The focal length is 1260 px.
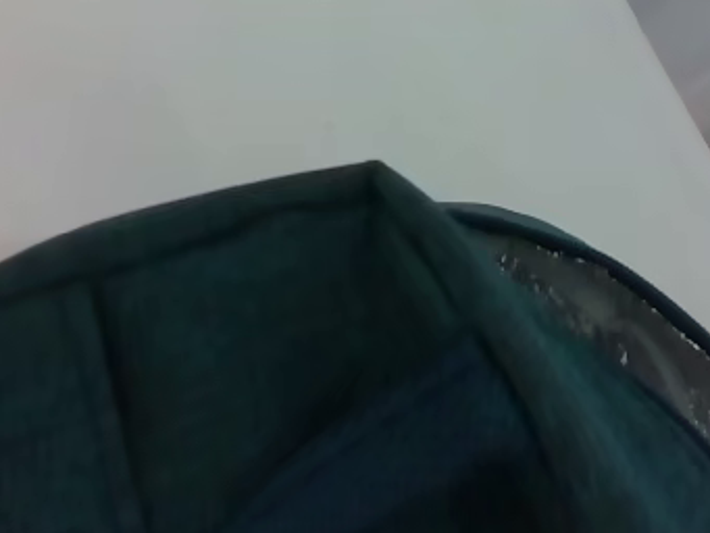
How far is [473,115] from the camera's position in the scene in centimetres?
67.5

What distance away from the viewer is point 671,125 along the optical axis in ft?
2.81

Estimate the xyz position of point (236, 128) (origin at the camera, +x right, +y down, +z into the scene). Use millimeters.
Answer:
(-50, -58, 528)

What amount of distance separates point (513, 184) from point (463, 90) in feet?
0.19

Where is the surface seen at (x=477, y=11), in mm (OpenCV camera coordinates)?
(71, -149, 732)

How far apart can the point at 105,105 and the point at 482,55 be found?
29.2 centimetres

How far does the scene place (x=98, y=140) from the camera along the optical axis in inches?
18.41

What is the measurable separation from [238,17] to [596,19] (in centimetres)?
36.0

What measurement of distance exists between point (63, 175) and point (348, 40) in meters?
0.21

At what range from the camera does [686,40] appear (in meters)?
1.21

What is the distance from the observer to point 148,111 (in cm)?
49.3

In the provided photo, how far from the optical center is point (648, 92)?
853 millimetres

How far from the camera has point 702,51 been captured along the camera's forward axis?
50.16 inches

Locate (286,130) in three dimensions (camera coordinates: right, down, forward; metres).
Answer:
(-0.030, -0.060, 0.552)

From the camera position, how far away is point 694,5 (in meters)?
1.11

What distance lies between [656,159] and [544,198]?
16.0 cm

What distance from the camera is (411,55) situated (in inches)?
25.85

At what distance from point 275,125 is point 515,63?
234mm
